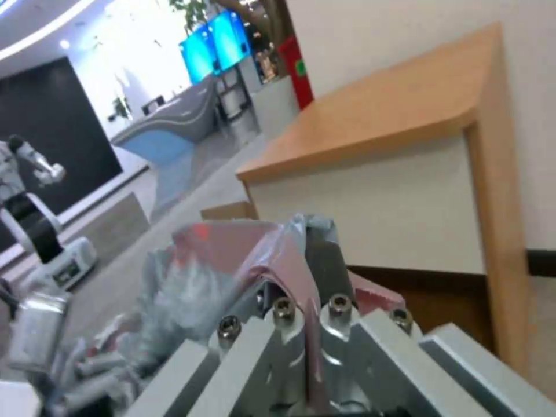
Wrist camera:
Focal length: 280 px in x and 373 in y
Q: What is the distance between the spot at (464, 246) and the spot at (35, 237), measured point to point?
A) 203.6 in B) 118.9 in C) 348.7 in
A: B
Q: Distance from camera: which is greater, the spot at (470, 206) or the spot at (204, 98)?
A) the spot at (204, 98) B) the spot at (470, 206)
A: A
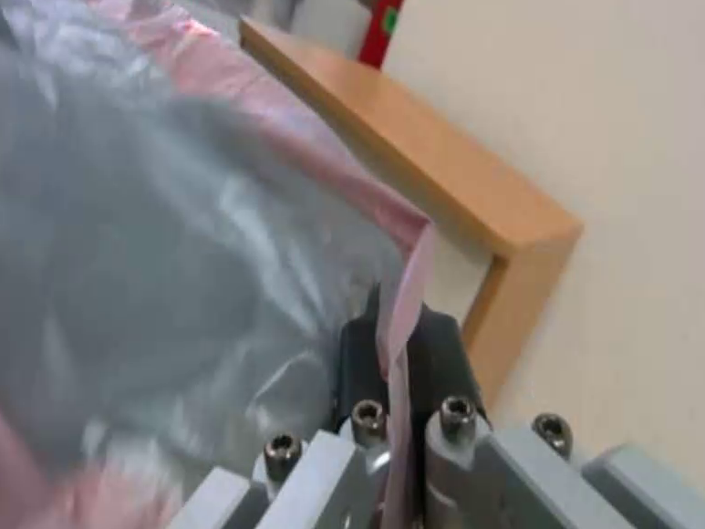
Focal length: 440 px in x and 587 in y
Q: What is the distance between the spot at (299, 63) and the spot at (338, 8), measured point to point?
A) 14.2 in B) 28.8 in
A: B
Q: Distance from camera: which is greater, the spot at (338, 8) or the spot at (388, 171)?
A) the spot at (338, 8) B) the spot at (388, 171)
A: A
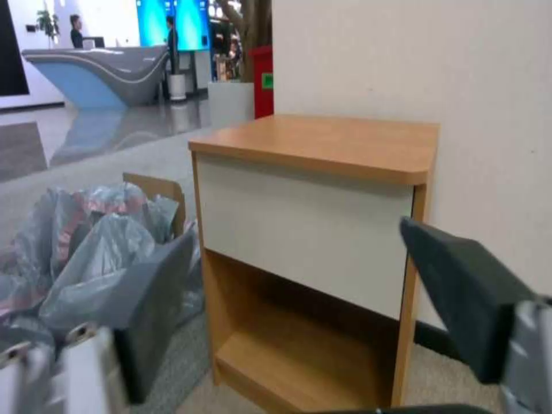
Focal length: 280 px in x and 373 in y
Q: What is the distance between the spot at (406, 322) and the spot at (245, 137), measured point to point?
A) 7.0 in B) 13.6 in
A: B
Q: Distance from camera: which is greater, the spot at (246, 191) or the spot at (199, 394)?
A) the spot at (246, 191) B) the spot at (199, 394)
A: B
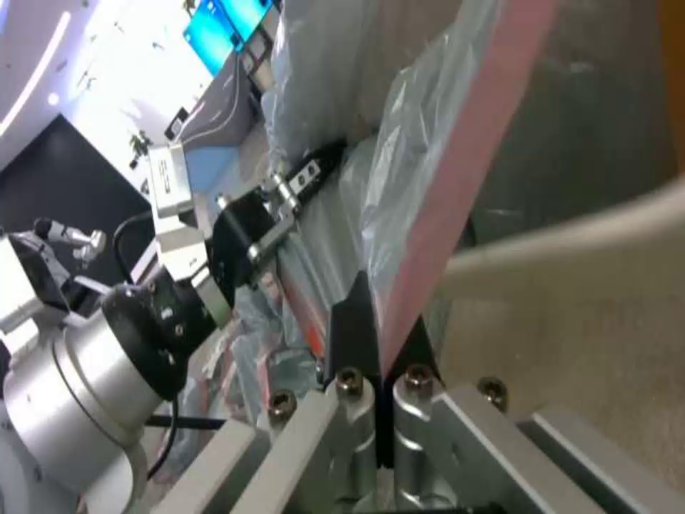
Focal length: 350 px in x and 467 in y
Q: What is the distance between the spot at (113, 61) and the spot at (457, 359), measured point to point?
A) 60.8 in B) 98.7 in C) 160.3 in D) 260.4 in
A: D
Q: Distance from camera: which is greater, the spot at (101, 70) or the spot at (457, 359)?
A) the spot at (457, 359) B) the spot at (101, 70)
A: B
